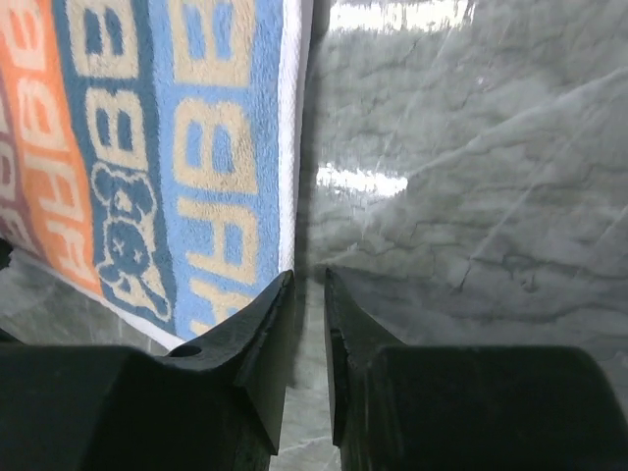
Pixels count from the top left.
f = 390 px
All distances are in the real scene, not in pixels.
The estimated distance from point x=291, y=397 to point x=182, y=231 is 10 cm.
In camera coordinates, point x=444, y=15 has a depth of 10 cm.
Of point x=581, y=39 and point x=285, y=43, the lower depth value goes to point x=581, y=39.
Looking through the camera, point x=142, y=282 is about 20 cm away.
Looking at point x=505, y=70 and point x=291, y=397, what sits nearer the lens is point x=505, y=70.
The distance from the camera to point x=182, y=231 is 17 cm.
